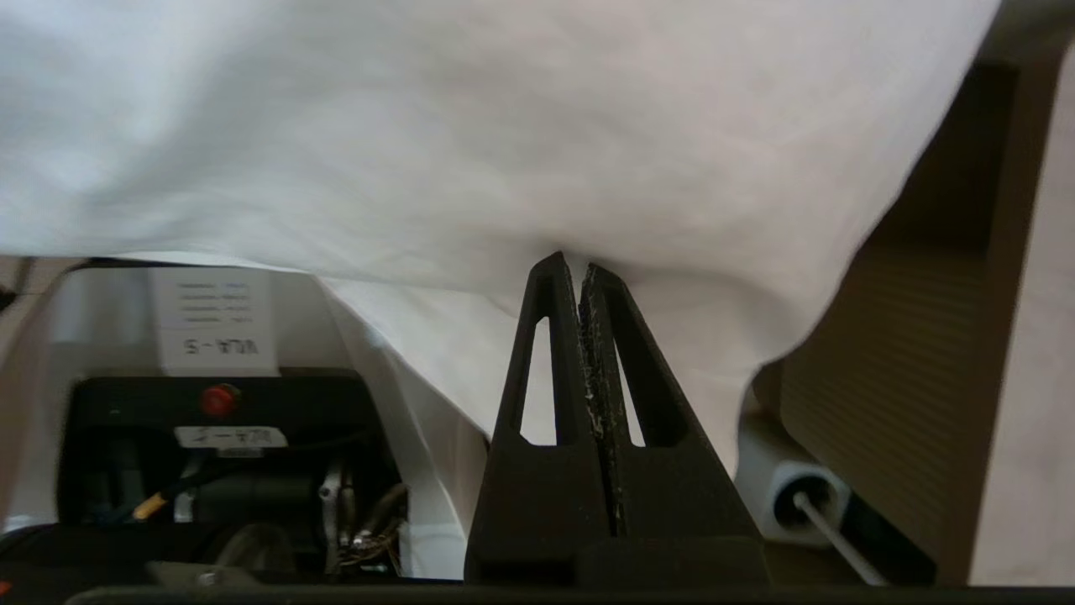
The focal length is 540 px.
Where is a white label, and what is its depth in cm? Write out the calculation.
Position in the image: (211, 301)
Edge pixels: (157, 323), (271, 320)
Size in the image = √((271 - 157)² + (323 - 320)²) = 114 px
True size ≈ 10.7 cm
Distance = focal length × true size / size in the image = 540 × 10.7 / 114 = 50.7 cm
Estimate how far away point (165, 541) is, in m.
0.37
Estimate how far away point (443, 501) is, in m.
0.53
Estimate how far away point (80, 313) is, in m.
0.50
